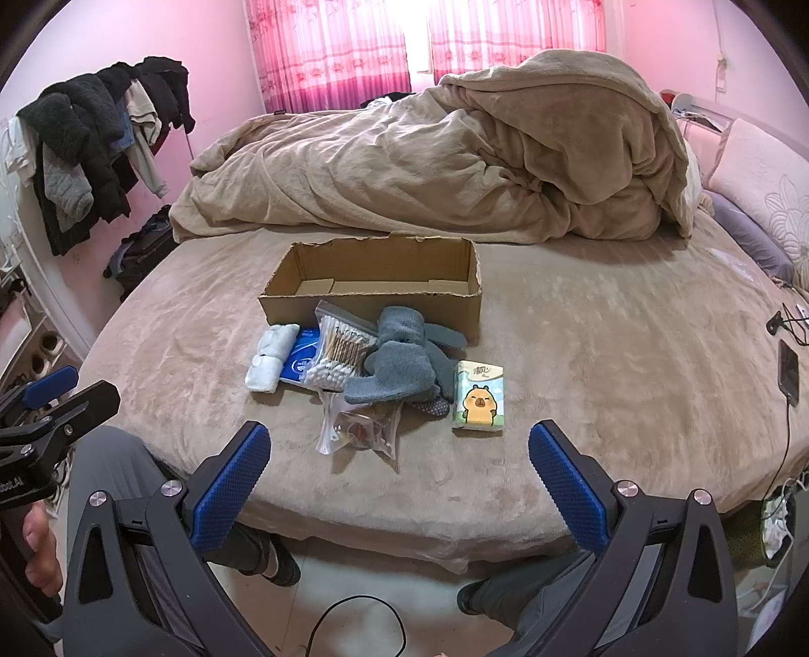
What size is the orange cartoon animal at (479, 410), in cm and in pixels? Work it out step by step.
Real size: about 3.4 cm
Endpoints: (479, 424), (480, 387)
Size in the image = sqrt((480 - 479)^2 + (424 - 387)^2) = 37 px
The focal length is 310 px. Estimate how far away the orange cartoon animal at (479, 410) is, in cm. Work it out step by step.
Distance = focal length * real size / size in the image = 310 * 3.4 / 37 = 28.5 cm
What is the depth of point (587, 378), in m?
0.304
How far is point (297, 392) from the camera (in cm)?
32.8
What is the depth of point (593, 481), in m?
0.069
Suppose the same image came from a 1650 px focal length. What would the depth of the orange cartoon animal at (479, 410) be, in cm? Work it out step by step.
Distance = focal length * real size / size in the image = 1650 * 3.4 / 37 = 151.6 cm
